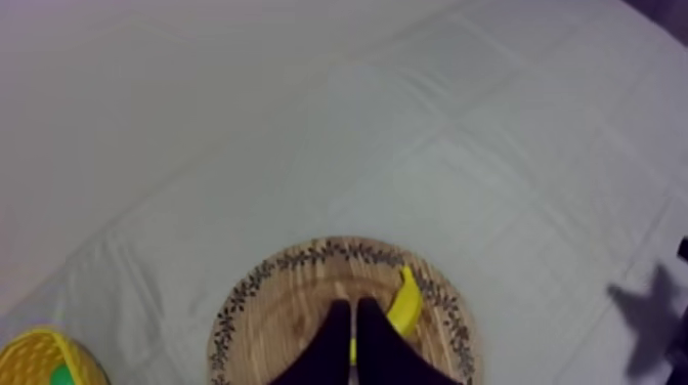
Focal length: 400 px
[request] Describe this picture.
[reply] A dark gripper reaches over a round wooden board with a leafy border and a yellow banana-like object on it, with part of a yellow basket in the lower left corner of a pale cloth surface.
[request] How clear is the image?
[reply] Dim and somewhat blurry.
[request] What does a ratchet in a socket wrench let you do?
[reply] It lets you keep turning a fastener in one direction without lifting the wrench off after each swing.
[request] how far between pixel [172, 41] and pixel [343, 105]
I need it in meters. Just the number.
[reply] 0.308
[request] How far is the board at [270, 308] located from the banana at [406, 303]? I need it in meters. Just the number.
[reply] 0.169
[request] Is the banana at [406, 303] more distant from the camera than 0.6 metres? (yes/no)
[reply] No.
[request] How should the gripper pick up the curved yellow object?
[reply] Close the jaws gently across its narrow middle and lift it straight up.
